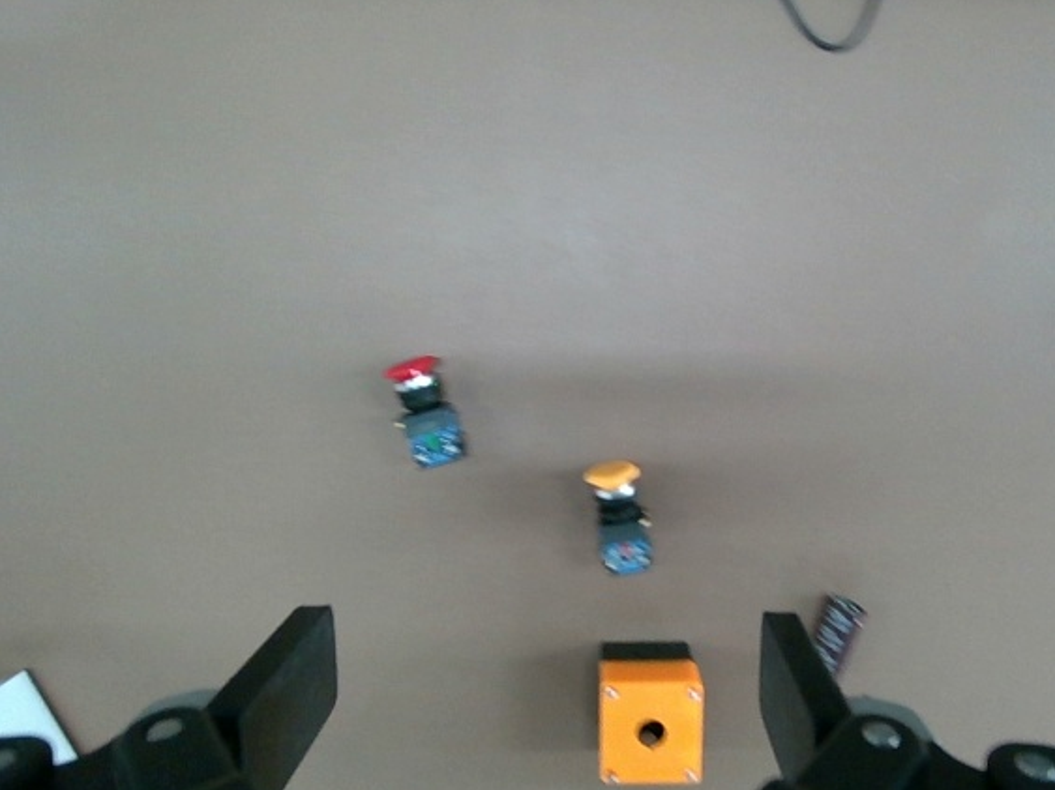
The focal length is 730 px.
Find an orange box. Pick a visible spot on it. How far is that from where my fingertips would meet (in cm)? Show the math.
Where the fingertips would meet: pixel (554, 629), depth ≈ 16.4 cm
Orange box: pixel (649, 680), depth ≈ 52.2 cm
Ahead = object depth − fingertip depth = 52.2 − 16.4 = 35.8 cm
Right of the fingertips ≈ 4.5 cm
Down from the fingertips ≈ 16.8 cm
Total distance = √(ahead² + right² + down²) = √(35.8² + 4.5² + 16.8²) = 39.8 cm
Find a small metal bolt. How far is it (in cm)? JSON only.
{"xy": [1033, 764], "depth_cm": 9.6}
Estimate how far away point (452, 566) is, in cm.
56.7
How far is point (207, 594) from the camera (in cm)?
56.5
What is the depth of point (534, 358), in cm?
55.0
